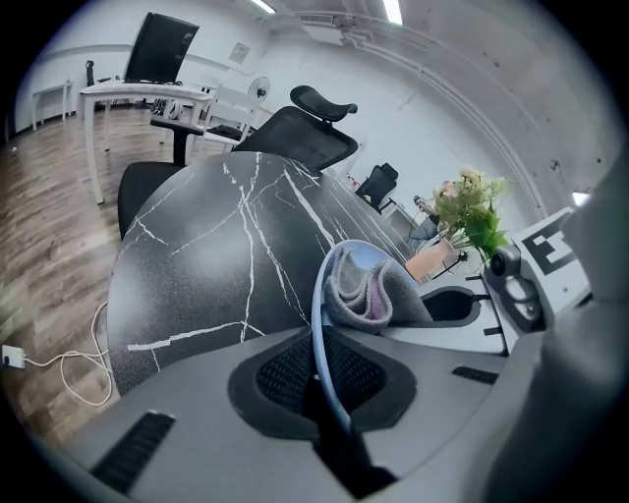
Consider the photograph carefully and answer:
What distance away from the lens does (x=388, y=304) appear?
0.310ft

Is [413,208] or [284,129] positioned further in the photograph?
[413,208]

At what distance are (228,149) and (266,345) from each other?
1.895m

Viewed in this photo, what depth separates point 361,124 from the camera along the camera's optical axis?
2.137 metres

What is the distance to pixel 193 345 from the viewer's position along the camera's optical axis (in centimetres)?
6.3

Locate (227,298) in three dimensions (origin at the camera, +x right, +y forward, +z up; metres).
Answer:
(-0.061, 0.094, -0.032)

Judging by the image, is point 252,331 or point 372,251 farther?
point 372,251

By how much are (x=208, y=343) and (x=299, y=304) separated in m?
0.075

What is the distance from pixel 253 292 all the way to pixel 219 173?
182 millimetres

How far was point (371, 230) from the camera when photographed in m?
0.383

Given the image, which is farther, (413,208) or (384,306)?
(413,208)

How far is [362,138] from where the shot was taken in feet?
7.326

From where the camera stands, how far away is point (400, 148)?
2.029 m

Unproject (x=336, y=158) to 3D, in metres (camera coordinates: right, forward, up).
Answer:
(0.099, 0.572, 0.407)

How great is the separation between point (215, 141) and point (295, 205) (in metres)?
1.342

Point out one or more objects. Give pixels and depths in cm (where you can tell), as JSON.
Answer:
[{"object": "grey cloth", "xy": [372, 291], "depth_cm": 10.6}, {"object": "light blue plate", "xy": [315, 295]}, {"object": "black table", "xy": [196, 255], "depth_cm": 9.7}]

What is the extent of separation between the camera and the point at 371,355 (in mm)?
65

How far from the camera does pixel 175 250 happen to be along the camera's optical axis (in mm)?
89
